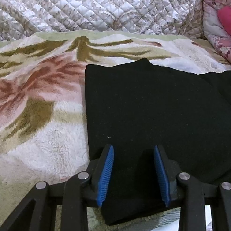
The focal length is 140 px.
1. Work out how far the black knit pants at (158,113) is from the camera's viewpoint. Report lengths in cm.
15.8cm
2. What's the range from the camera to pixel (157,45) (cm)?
35.5cm
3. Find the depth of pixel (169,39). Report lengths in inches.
16.2in
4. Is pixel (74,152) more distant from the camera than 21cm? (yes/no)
no
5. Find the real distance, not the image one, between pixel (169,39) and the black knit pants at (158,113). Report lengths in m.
0.382m
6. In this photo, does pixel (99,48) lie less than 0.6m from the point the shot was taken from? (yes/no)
yes
